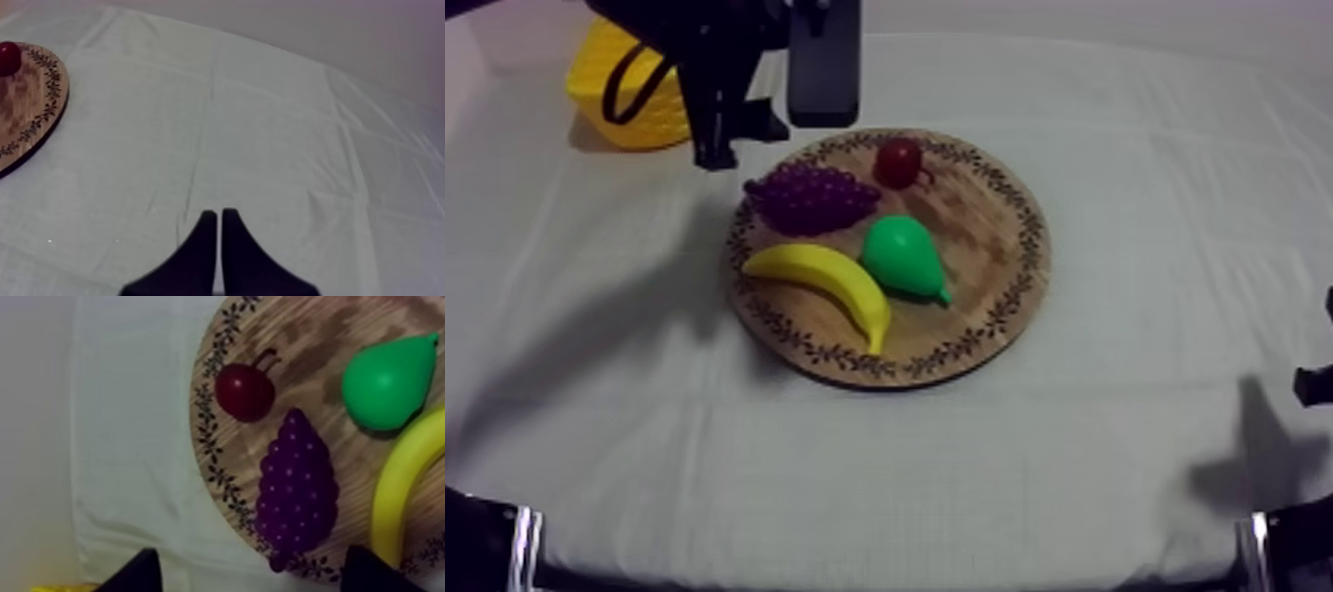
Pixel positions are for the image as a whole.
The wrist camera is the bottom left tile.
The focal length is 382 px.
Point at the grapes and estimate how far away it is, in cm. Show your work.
Location: (298, 487)
Opposite edges: (258, 488), (338, 493)
Size in pixels = sqrt((338 - 258)**2 + (493 - 488)**2) = 80 px
True size ~ 6.9 cm
Depth = focal length * true size / size in pixels = 382 * 6.9 / 80 = 32.9 cm
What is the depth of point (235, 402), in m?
0.331
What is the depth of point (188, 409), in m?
0.407
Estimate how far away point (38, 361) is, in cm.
45.7
